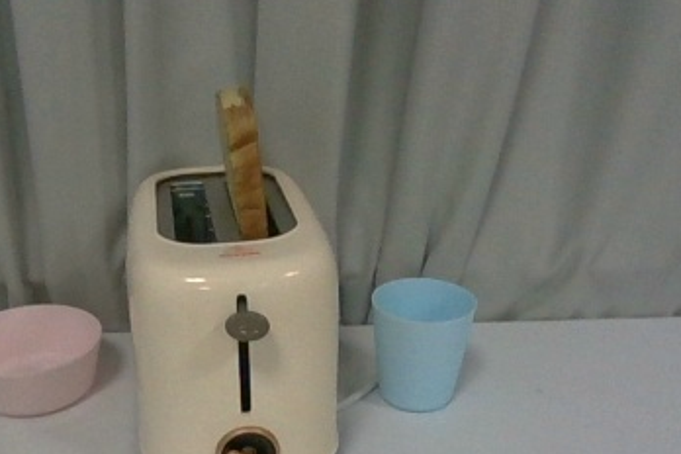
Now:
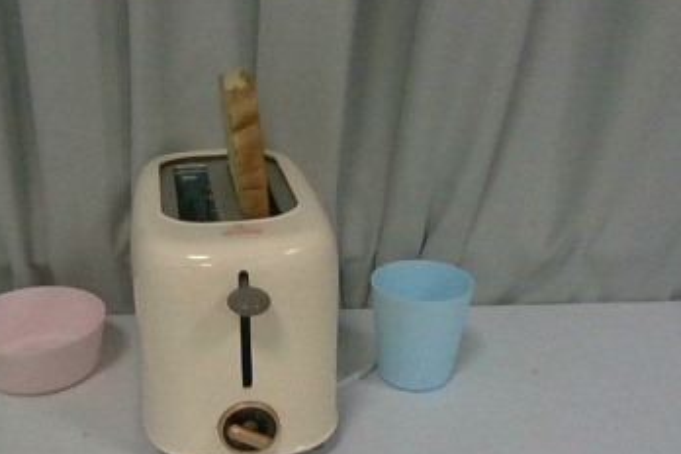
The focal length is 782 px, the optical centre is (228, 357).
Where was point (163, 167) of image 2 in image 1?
[159, 184]
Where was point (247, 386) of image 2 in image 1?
[246, 411]
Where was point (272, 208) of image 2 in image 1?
[271, 228]
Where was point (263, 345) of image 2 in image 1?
[262, 369]
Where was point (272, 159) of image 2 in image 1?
[271, 176]
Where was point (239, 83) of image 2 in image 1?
[237, 100]
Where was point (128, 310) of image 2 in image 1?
[124, 328]
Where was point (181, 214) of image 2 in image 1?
[177, 233]
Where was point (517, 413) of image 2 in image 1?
[521, 434]
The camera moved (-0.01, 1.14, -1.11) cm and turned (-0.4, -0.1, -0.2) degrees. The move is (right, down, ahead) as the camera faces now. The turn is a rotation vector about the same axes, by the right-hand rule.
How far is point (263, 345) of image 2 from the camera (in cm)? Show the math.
In image 1: (262, 369)
Lens distortion: small
With the camera's turn undone = (262, 369) rotated by (0.4, 0.1, 0.2) degrees = (263, 364)
Shift in y = 364 - 345 = 19 px
Pixels from centre = 364 - 357 = 7 px
Depth = (focal length · move down - pixels from centre · move ahead) / shift = (782 · 1.14 - 7 · (-1.11)) / 19 = (891.48 - (-7.77)) / 19 = 899.25 / 19 = 47.3 cm
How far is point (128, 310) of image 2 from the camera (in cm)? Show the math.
In image 1: (124, 328)
Lens distortion: small
With the camera's turn undone = (124, 328) rotated by (0.4, 0.1, 0.2) degrees = (125, 322)
Shift in y = 322 - 310 = 12 px
Pixels from centre = 322 - 357 = -35 px
Depth = (focal length · move down - pixels from centre · move ahead) / shift = (782 · 1.14 - (-35) · (-1.11)) / 12 = (891.48 - 38.85) / 12 = 852.63 / 12 = 71.1 cm
